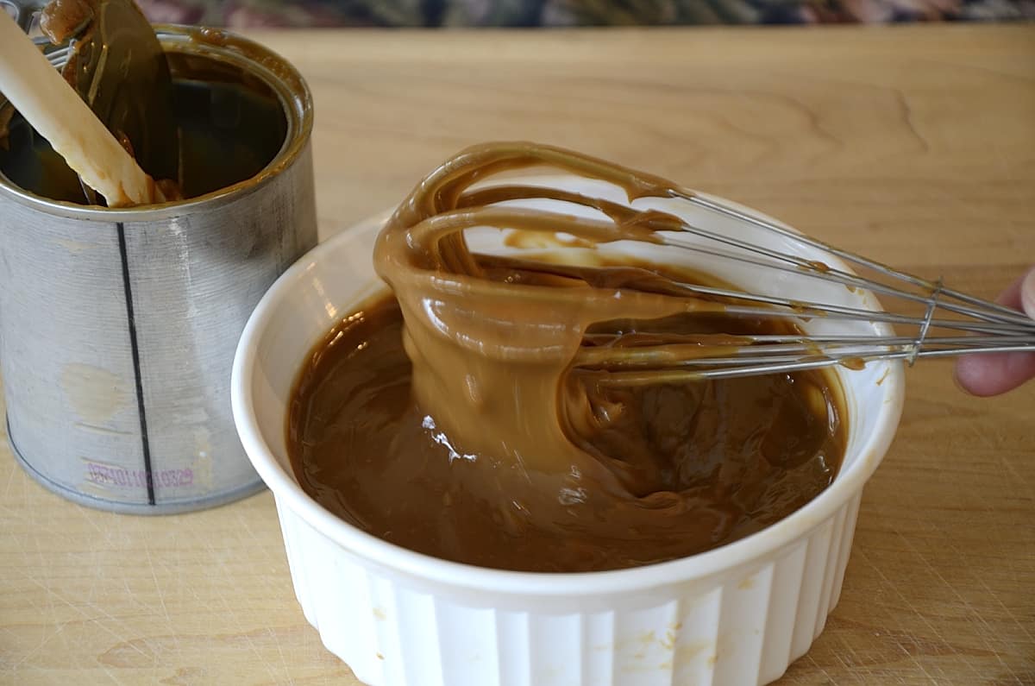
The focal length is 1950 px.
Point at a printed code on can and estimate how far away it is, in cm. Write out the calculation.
Position in the image: (136, 477)
Edge pixels: (87, 474), (192, 480)
Apparent size = √((192 − 87)² + (480 − 474)²) = 105 px
True size ≈ 2.6 cm
Distance from the camera = focal length × true size ÷ apparent size = 1950 × 2.6 ÷ 105 = 48.3 cm
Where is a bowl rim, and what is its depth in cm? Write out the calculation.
Position in the image: (536, 582)
Edge pixels: (241, 437), (831, 514)
Apparent size = √((831 − 241)² + (514 − 437)²) = 595 px
True size ≈ 12.4 cm
Distance from the camera = focal length × true size ÷ apparent size = 1950 × 12.4 ÷ 595 = 40.6 cm
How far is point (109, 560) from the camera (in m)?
0.48
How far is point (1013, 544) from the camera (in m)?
0.48
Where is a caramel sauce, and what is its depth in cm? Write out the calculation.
Position in the image: (548, 392)
Edge pixels: (316, 346), (843, 449)
Apparent size = √((843 − 316)² + (449 − 346)²) = 537 px
True size ≈ 12.3 cm
Distance from the camera = focal length × true size ÷ apparent size = 1950 × 12.3 ÷ 537 = 44.7 cm
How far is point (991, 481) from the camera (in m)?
0.50
